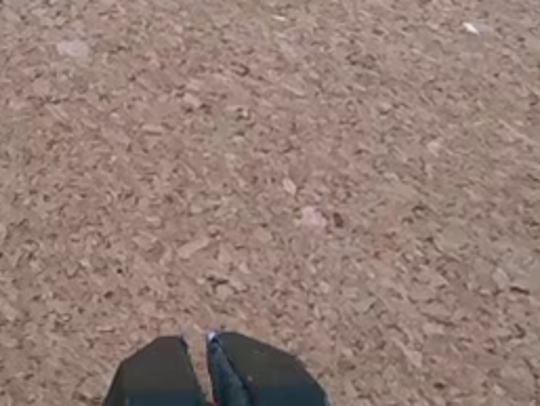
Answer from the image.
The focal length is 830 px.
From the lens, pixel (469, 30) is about 165 mm away.
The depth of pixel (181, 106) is 142 mm.
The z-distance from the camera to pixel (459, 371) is 117 mm.
